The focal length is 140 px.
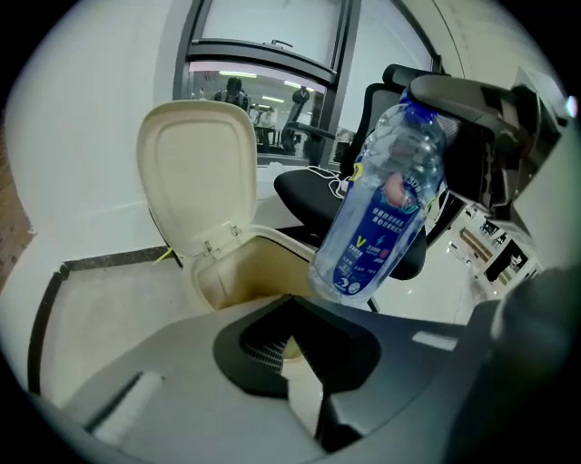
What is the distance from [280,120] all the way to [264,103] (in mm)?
147

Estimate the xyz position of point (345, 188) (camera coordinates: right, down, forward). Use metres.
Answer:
(0.206, -0.150, 0.473)

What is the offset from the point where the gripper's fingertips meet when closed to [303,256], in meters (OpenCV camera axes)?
(0.021, 0.003, 0.164)

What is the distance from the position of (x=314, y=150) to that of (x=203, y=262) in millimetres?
578

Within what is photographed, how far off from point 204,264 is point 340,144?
1.24 meters

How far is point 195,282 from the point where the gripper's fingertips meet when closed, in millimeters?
182

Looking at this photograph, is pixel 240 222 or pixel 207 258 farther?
pixel 240 222

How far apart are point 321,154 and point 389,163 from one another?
0.94 m

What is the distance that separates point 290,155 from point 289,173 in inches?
23.74

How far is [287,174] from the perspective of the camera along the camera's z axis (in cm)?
46.1

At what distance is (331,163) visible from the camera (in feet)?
3.36

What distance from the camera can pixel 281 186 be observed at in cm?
43.1

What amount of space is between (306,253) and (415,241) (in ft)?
0.89

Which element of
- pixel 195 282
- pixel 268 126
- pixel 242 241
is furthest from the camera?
pixel 268 126

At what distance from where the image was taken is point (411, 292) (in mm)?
636

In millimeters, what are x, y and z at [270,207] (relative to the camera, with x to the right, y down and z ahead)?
(-95, -111, 694)

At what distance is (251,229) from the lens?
29.2cm

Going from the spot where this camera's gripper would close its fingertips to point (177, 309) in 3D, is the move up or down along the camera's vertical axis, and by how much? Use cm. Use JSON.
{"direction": "down", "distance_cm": 23.5}

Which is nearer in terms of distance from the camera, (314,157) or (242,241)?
(242,241)

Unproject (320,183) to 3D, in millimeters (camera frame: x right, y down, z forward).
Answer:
(106, -161, 458)

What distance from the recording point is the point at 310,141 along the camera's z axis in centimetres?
51.1

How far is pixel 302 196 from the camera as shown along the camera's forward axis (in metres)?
0.39

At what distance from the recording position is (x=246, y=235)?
11.07 inches

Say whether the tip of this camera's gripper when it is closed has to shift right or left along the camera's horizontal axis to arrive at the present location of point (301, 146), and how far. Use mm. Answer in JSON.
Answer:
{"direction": "right", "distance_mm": 88}

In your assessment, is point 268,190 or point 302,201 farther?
point 268,190

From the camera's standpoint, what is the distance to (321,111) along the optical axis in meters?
0.76

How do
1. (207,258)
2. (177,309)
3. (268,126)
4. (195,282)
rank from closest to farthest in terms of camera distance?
(195,282), (207,258), (177,309), (268,126)
